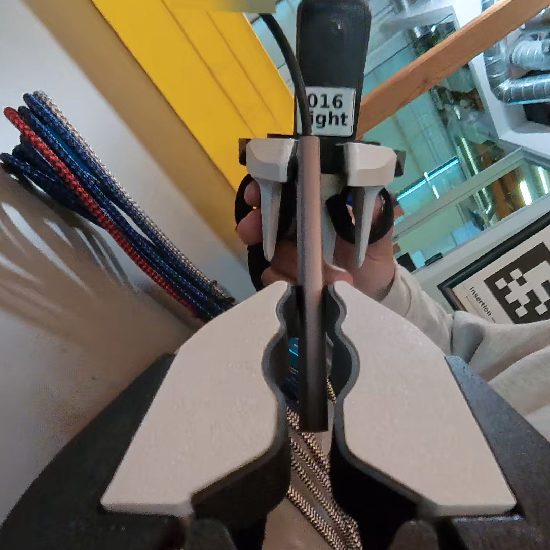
Operator: Report the depth value at the spot at pixel (377, 165). Roughly is fine.
Robot: 7 in
Operator: Report the depth value at the spot at pixel (214, 103). Roughly is fine.
Robot: 16 in
Operator: Report the depth value at the spot at pixel (413, 284). Roughly is fine.
Robot: 16 in
